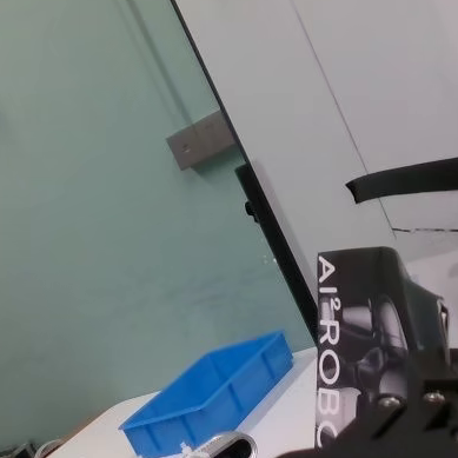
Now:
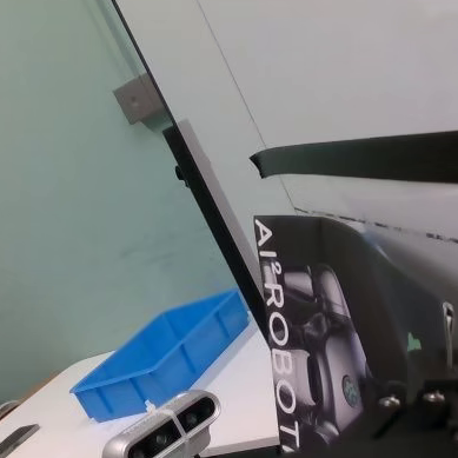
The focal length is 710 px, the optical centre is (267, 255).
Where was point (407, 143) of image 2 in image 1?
out of view
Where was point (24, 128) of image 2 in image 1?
[78, 173]
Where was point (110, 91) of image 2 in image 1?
[163, 138]
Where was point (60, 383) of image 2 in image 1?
[106, 421]
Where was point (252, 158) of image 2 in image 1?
[348, 185]
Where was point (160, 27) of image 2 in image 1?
[251, 69]
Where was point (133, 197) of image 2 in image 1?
[181, 239]
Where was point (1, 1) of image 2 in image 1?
[62, 54]
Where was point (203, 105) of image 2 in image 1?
[288, 140]
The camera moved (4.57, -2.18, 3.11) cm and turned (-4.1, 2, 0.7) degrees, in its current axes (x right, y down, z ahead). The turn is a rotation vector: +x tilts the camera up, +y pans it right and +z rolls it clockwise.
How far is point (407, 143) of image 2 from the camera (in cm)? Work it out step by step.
Match in image 1: out of view, so can't triangulate
Depth by eye ~ 22.2 cm
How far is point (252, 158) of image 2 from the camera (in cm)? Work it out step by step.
Match in image 1: (348, 185)
Lens distortion: small
Corrected for the turn = (348, 185) rotated by (4.1, -2, -0.7) degrees = (322, 133)
Parallax in x = 322 - 252 = 70 px
Pixels from centre = 322 - 267 = 55 px
Depth = (focal length * move right - pixels from centre * move ahead) / parallax = (710 * 4.57 - 55 * 3.11) / 70 = (3244.7 - 171.05) / 70 = 3073.65 / 70 = 43.9 cm
